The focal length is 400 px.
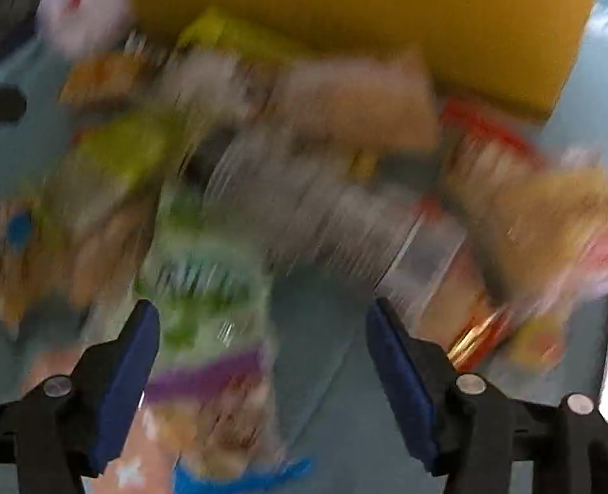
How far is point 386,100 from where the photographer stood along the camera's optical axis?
18.6 centimetres

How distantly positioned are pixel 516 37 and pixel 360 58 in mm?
91

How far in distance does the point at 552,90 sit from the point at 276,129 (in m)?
0.168

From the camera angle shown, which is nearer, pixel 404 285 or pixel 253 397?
pixel 404 285

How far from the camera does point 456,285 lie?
0.164 meters

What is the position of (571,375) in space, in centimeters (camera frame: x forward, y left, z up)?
(16.5, -13.7, -6.9)

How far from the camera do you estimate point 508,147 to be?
186mm

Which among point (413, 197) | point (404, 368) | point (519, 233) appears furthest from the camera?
point (413, 197)

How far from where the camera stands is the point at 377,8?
7.70 inches

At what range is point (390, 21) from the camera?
0.201 meters

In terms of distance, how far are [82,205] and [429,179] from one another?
194mm

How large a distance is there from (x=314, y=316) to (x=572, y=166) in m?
0.144

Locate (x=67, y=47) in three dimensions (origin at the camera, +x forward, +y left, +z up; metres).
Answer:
(0.302, 0.225, 0.189)

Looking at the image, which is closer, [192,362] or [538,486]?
[538,486]

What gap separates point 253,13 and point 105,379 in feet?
0.785

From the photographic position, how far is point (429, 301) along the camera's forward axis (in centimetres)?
16.0

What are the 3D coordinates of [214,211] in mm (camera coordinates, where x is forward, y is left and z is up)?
(177, 40, 16)

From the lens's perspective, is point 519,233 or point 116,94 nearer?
point 519,233

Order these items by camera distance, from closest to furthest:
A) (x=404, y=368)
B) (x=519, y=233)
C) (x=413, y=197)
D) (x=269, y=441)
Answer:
(x=404, y=368)
(x=519, y=233)
(x=269, y=441)
(x=413, y=197)

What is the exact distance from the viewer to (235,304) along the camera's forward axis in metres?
0.181

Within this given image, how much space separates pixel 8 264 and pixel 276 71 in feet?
0.680

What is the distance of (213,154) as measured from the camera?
0.581 feet

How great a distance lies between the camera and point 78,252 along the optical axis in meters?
0.182
